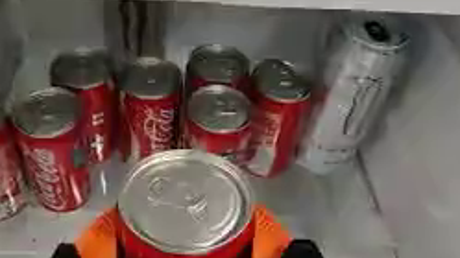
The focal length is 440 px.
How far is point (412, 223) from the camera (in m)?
0.367
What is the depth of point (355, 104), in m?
0.367
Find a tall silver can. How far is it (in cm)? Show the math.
Position in the image: (366, 52)
Opposite edges: (321, 87), (385, 102)
Size in pixels = √((385 - 321)² + (102 - 87)²) = 66 px
Actual size ≈ 5.4 cm
Distance from the camera = focal length × actual size / size in pixels = 440 × 5.4 / 66 = 36.0 cm
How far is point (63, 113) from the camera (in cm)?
33.5
